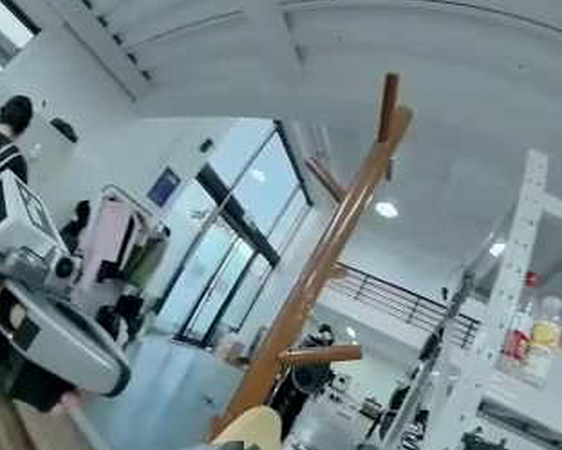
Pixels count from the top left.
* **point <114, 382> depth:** 5.6 inches
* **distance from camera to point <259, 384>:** 10.0 inches
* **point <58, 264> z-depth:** 7.7 inches
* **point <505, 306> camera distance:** 14.9 inches
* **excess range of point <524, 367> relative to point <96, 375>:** 7.2 inches
